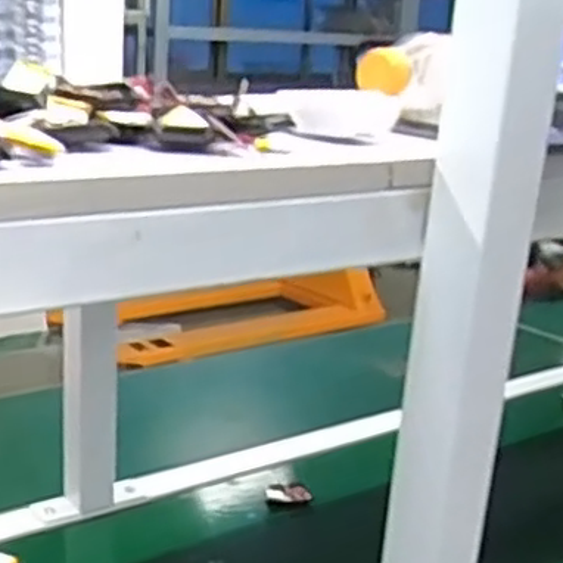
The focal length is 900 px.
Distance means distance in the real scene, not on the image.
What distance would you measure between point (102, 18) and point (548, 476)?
935mm

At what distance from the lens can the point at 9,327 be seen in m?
2.699

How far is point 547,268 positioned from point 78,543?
104.6 centimetres

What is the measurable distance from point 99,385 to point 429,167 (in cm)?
46.4

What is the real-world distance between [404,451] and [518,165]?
17.2 centimetres

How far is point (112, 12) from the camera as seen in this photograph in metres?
0.778

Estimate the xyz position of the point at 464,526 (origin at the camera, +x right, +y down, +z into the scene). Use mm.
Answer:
(107, 144, 532)

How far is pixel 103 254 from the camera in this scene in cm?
37.8

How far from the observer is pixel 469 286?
0.482 metres

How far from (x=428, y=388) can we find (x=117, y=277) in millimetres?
203

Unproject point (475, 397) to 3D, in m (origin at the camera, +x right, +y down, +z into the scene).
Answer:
(0.104, 0.063, 0.497)

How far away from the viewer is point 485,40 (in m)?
0.461

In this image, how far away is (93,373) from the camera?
2.770 feet

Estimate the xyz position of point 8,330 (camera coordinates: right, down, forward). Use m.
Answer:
(-0.851, 0.153, 2.726)

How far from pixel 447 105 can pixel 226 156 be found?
0.122m

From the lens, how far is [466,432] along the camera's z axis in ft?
1.641

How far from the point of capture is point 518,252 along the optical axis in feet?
1.597

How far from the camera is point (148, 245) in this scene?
0.390 meters
